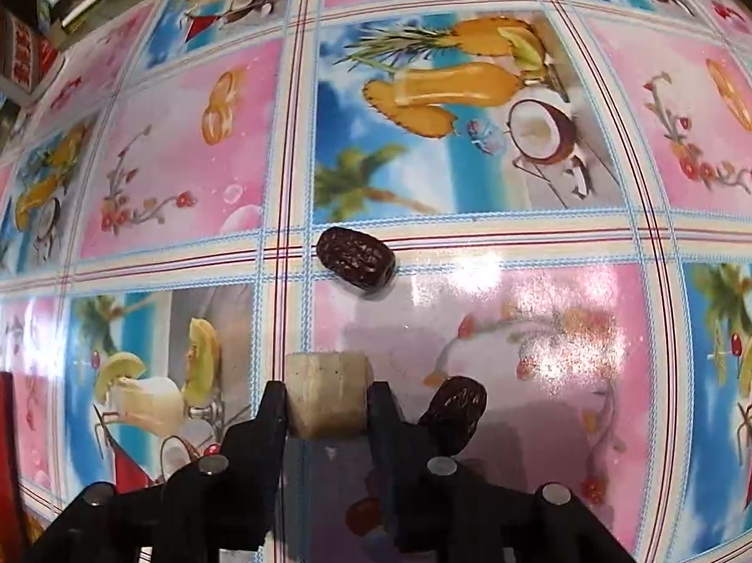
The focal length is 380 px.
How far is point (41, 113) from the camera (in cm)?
27.4
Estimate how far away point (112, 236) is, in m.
0.185
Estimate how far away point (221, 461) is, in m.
0.079
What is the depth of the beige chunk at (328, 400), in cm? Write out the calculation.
True size ≈ 2.6 cm
Edges: (327, 352), (330, 437)
Size in pixels = √((330 - 327)² + (437 - 352)²) = 85 px
Distance = focal length × true size / size in pixels = 380 × 2.6 / 85 = 11.6 cm
